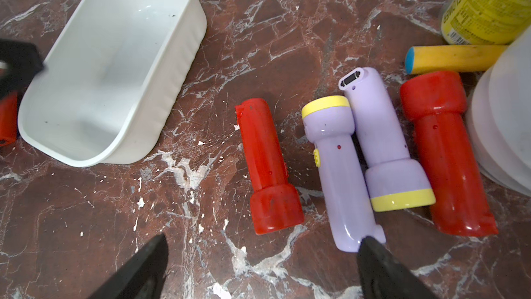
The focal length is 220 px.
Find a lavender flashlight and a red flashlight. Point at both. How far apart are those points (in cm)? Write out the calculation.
Lavender flashlight: pixel (399, 186), depth ≈ 16.8 cm
Red flashlight: pixel (275, 201), depth ≈ 18.6 cm
Difference in the image plane ≈ 9.5 cm
Depth difference = 18.6 - 16.8 = 1.8 cm
Distance = √(difference in the image plane² + depth difference²) = √(9.5² + 1.8²) = 9.7 cm
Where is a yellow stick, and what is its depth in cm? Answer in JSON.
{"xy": [444, 57], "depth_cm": 20.7}
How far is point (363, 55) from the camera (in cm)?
25.2
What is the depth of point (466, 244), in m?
0.18
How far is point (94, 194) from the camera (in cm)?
27.8
